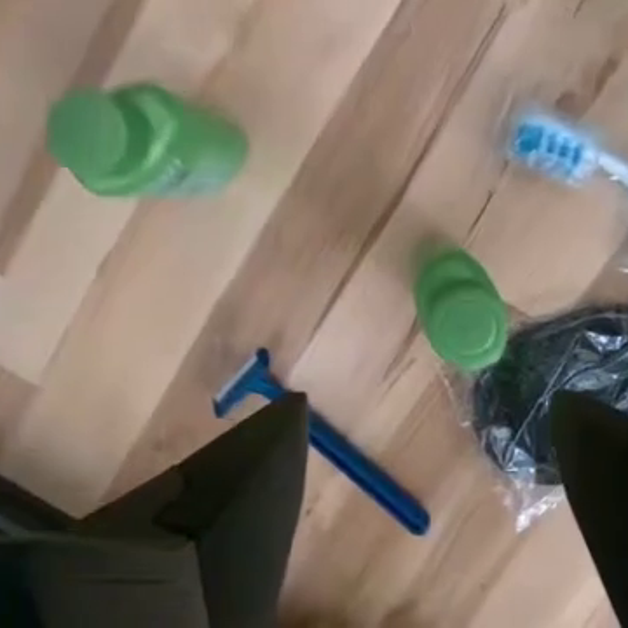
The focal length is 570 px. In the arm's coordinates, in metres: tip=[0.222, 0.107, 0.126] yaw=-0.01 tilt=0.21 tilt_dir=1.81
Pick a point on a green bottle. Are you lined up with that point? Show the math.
Green bottle: pixel (461, 309)
Where the gripper would land: (434, 357)
Offset right in the picture ≈ 0.007 m
Offset up in the picture ≈ 0.013 m
Picture right, in the arm's axes = (cos(yaw), sin(yaw)) = (cos(-0.01), sin(-0.01)) = (1.000, -0.010)
Picture up, in the arm's axes = (-sin(yaw), cos(yaw)) = (0.010, 1.000)
Move = offset right × picture right + offset up × picture up = 0.007 × (1.000, -0.010) + 0.013 × (0.010, 1.000) = (0.007, 0.013) m
Goal = tip + move = (0.222, 0.107) + (0.007, 0.013) = (0.229, 0.120) m
Distance to move = √(0.007² + 0.013²) = 0.015 m
Lined up (within 0.02 m)? 0.015 < 0.02, so yes
